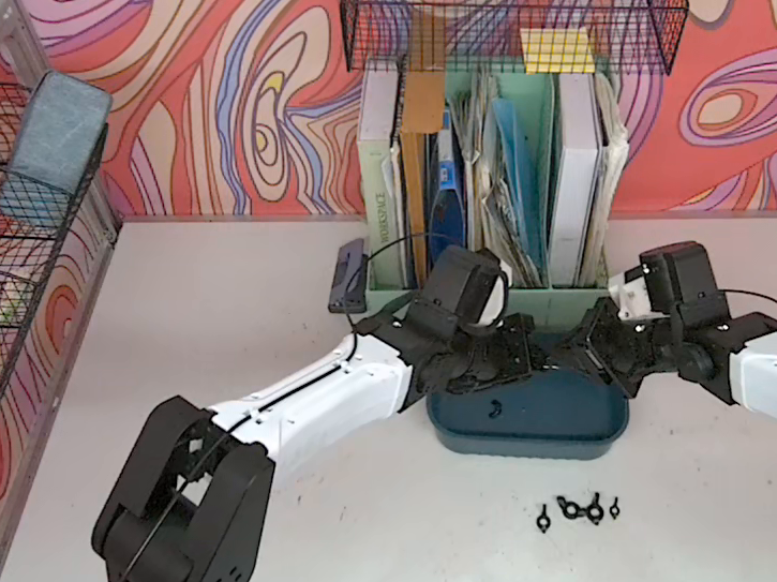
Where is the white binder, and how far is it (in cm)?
(577, 147), 93.7 cm
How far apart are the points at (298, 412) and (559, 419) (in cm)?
51.2
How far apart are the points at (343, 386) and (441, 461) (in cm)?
40.9
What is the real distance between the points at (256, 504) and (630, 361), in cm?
44.0
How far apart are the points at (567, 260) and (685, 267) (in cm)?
34.8
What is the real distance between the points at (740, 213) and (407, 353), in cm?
81.6
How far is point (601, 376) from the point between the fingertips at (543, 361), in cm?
7.8
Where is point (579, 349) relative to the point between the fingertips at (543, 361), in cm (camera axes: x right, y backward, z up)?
2.6, 8.5, 2.0
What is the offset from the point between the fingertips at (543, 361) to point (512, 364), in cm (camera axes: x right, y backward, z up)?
-4.3, 9.3, 0.5
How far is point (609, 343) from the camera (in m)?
0.82
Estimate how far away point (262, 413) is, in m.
0.54
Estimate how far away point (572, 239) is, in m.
1.04
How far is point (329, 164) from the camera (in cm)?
119.1
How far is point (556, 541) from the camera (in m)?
0.90
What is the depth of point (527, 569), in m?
0.89
